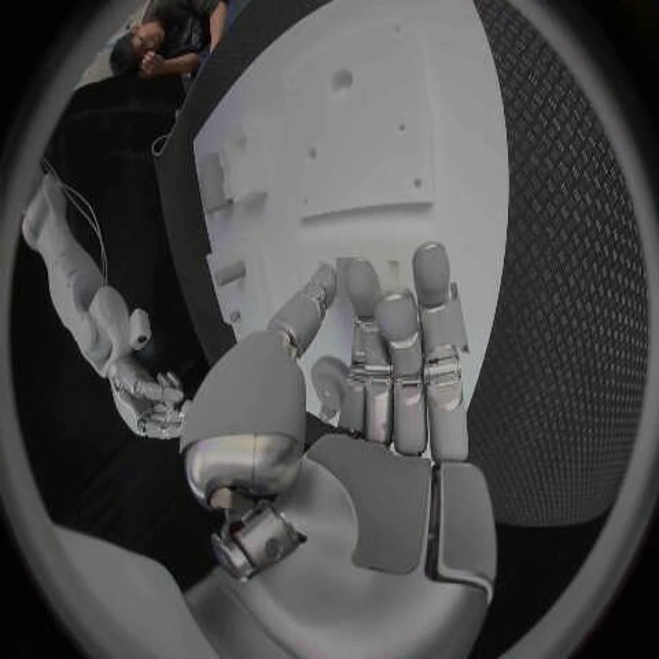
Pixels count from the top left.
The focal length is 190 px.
Report the depth value at the board near <385, 125>. No need to be exact.
about 94 mm

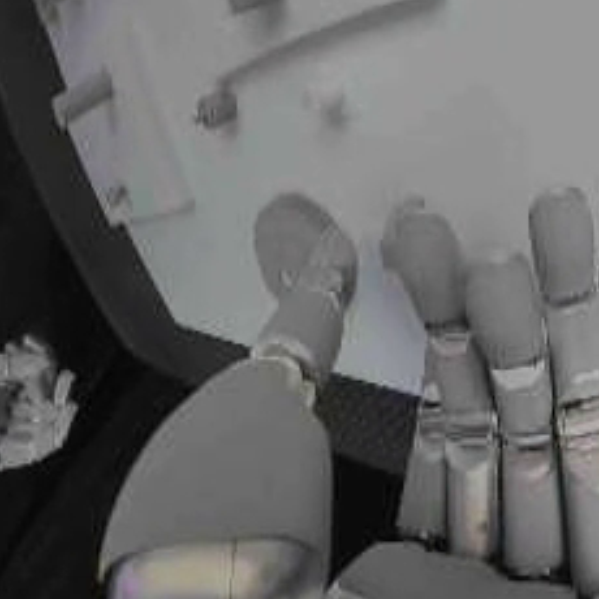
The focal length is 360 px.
Report the depth value at pixel <339, 436>. No need to be exact.
about 311 mm

